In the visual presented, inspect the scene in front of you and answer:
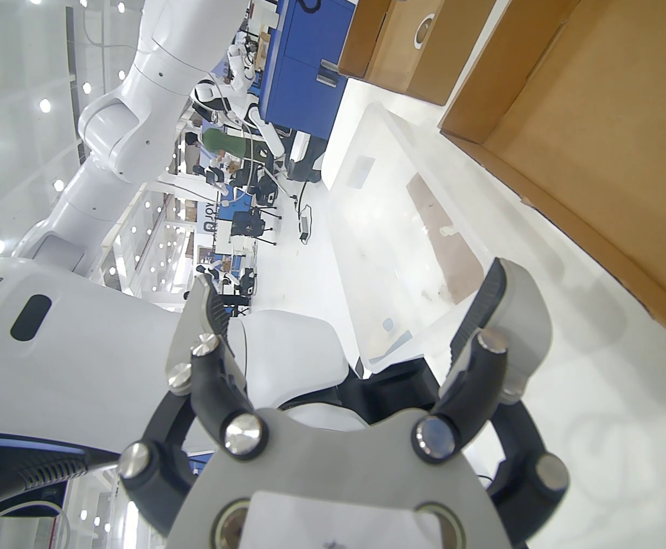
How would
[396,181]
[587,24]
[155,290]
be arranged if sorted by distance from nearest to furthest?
[587,24], [396,181], [155,290]

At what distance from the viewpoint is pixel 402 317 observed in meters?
0.391

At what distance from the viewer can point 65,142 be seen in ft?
12.937

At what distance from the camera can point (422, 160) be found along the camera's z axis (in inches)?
9.22

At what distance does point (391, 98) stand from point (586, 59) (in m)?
0.308

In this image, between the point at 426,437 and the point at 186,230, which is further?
the point at 186,230

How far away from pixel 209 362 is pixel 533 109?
1.092ft

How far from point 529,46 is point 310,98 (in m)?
1.303

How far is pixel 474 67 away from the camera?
0.722 ft

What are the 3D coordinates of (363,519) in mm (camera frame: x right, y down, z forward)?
(6, 45, 48)

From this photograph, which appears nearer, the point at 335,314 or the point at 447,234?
the point at 447,234

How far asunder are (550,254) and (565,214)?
44mm

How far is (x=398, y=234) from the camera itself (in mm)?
413

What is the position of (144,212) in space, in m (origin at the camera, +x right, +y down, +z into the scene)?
(-3.778, -1.247, 5.088)

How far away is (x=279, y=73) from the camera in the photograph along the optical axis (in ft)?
3.824

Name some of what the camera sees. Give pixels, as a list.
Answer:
- clear plastic tray [383, 148]
- white ring [425, 28]

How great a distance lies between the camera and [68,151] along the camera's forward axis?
4.030m

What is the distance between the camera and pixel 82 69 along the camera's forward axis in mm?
3824
